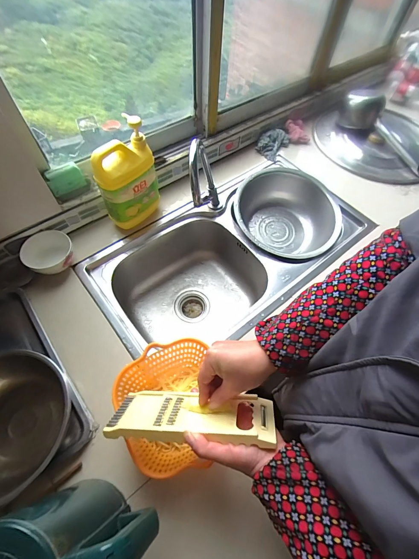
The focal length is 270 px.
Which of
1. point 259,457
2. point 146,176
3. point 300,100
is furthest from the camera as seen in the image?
point 300,100

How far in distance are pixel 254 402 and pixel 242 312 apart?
1.394 feet

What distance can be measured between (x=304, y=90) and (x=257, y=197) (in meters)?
0.625

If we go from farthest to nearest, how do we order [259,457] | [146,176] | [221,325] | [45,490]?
[221,325] > [146,176] > [45,490] > [259,457]

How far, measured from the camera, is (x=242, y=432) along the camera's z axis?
0.362 m

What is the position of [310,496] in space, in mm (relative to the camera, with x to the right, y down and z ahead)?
(111, 238, 299)

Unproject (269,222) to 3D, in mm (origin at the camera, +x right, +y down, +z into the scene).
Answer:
(199, -192, 915)

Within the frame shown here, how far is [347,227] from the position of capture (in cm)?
82.6

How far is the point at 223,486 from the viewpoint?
1.622ft

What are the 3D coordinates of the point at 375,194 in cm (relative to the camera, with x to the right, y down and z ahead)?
(56.5, -28.8, 92.9)

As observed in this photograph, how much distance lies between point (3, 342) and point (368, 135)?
1339mm

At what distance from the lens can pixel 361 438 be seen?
247 mm

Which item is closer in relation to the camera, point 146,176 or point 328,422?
point 328,422

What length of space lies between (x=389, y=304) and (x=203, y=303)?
2.170ft

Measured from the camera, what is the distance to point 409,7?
1.423m

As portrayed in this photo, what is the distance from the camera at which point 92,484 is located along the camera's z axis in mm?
447

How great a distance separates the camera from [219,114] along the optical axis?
2.754ft

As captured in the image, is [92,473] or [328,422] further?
[92,473]

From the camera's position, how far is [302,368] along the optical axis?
0.357 meters

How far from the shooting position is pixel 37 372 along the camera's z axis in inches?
20.14

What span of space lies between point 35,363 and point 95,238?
1.221 ft

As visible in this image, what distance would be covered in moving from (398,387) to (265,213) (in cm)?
79.1

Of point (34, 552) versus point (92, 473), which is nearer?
point (34, 552)
